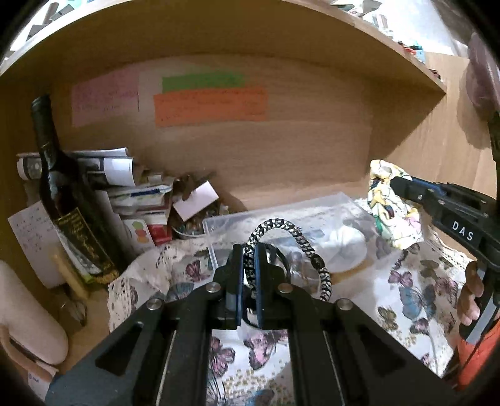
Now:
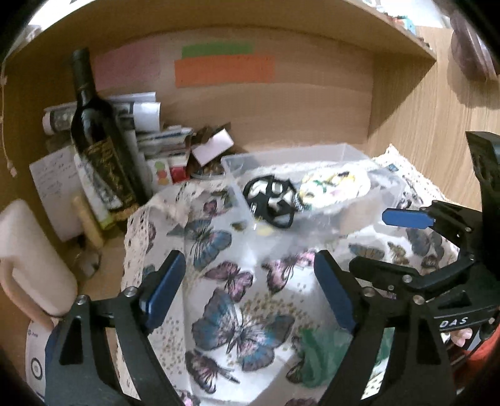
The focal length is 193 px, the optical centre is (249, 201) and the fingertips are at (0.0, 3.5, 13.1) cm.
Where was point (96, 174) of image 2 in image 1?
[70, 243]
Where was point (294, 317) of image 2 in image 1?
[274, 391]
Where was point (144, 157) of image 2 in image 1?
[120, 217]
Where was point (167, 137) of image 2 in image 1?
[144, 194]
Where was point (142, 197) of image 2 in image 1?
[121, 260]
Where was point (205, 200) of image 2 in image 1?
[188, 263]
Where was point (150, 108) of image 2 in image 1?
[121, 164]
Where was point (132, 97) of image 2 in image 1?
[101, 152]
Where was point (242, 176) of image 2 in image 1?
[227, 232]
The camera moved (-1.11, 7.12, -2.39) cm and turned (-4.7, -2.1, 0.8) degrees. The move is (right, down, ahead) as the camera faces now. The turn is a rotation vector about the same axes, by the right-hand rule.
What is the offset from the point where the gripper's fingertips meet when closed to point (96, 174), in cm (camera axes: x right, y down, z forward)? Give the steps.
Same point in image 1: (70, 243)
Lens distortion: too large to triangulate
Estimated depth: about 17.7 cm
Right of the camera: about -18.7 cm
Down from the camera: about -3.3 cm
Offset = (right, down, depth) - fingertips = (-18.7, -3.3, 17.7) - (0.0, 3.5, 13.1) = (-18.7, -6.8, 4.6) cm
Between the fingers? no
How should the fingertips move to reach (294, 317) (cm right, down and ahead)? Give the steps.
Same point in image 1: (274, 391)
Lens distortion: too large to triangulate
Estimated depth: about 16.1 cm
Right of the camera: about 4.4 cm
Down from the camera: about 11.4 cm
Offset = (right, down, depth) - fingertips = (4.4, 11.4, 16.1) - (0.0, 3.5, 13.1) = (4.4, 7.9, 3.0) cm
Between the fingers? no
